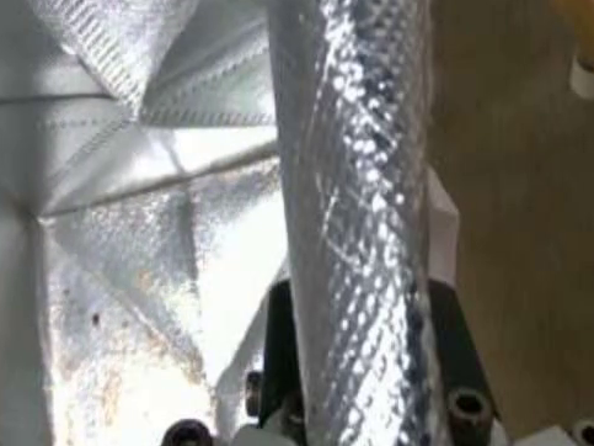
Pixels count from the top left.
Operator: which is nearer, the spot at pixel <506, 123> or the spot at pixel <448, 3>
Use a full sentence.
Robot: In this photo, of the spot at pixel <506, 123> and the spot at pixel <448, 3>, the one closer to the camera is the spot at pixel <506, 123>.
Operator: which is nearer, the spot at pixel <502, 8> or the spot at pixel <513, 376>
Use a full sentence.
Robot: In this photo, of the spot at pixel <502, 8> and the spot at pixel <513, 376>, the one closer to the camera is the spot at pixel <513, 376>.
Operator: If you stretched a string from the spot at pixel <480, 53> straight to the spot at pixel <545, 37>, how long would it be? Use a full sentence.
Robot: From the spot at pixel <480, 53> to the spot at pixel <545, 37> it is 0.4 ft.
